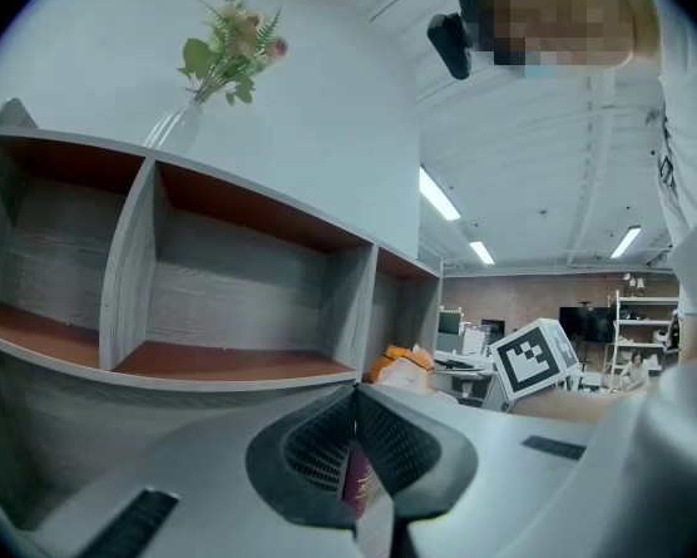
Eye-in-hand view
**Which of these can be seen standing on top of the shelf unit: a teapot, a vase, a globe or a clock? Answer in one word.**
Vase

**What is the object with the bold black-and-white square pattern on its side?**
It is a white cube with a printed marker on its faces.

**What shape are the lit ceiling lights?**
Long, thin rectangles

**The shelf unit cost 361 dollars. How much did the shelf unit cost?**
The shelf unit cost 361 dollars.

**what is distance of point (461,282) to the camera
(Unit: centimeters)**
494.3 cm

